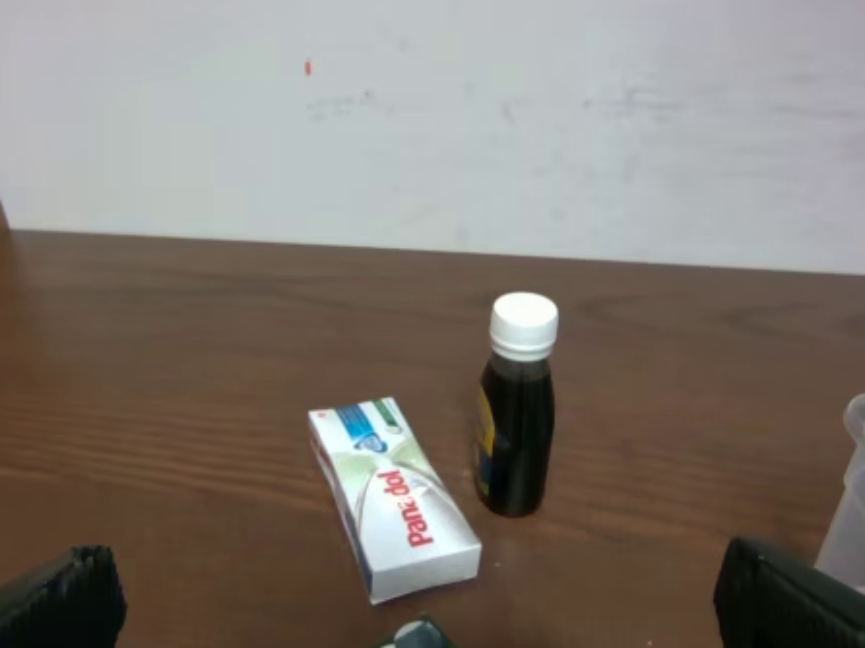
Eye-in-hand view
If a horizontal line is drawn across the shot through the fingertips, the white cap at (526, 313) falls above it.
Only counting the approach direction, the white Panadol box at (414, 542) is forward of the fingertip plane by 13.8 cm.
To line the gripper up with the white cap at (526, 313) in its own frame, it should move 5.3 cm to the right and 3.5 cm down.
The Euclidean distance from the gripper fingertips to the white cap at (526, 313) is 19.6 cm.
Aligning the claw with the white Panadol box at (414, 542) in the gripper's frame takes 0.4 cm to the right and 12.3 cm down.
